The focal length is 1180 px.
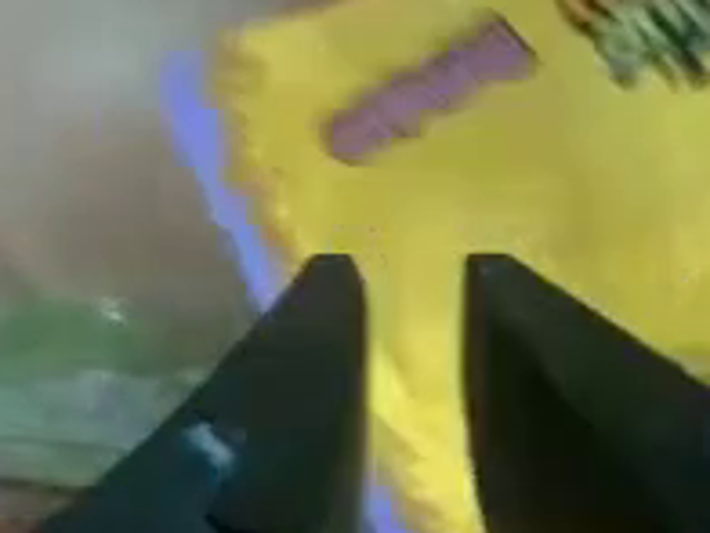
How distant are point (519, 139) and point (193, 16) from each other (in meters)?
0.051

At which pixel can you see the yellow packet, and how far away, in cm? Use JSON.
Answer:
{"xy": [570, 179], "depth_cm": 12.3}

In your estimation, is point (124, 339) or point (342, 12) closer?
point (342, 12)

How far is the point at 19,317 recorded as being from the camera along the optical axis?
159 mm

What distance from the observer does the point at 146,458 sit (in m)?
0.068

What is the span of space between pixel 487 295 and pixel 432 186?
0.027m

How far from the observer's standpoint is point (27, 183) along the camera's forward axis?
0.155m

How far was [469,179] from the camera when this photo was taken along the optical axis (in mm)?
123

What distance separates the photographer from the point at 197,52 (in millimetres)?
149

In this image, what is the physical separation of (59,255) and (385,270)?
5.3 cm

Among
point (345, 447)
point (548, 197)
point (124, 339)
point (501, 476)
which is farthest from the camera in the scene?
point (124, 339)

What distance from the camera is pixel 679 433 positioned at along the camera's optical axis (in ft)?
0.241

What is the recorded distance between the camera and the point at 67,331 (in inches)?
6.26

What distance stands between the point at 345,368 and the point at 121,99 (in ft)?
0.269

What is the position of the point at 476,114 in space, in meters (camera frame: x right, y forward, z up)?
(0.013, 0.123, 0.016)

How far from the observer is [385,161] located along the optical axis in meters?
0.124

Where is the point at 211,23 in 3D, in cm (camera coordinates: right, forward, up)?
(-1.9, 15.0, 3.2)

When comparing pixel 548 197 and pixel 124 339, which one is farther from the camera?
pixel 124 339
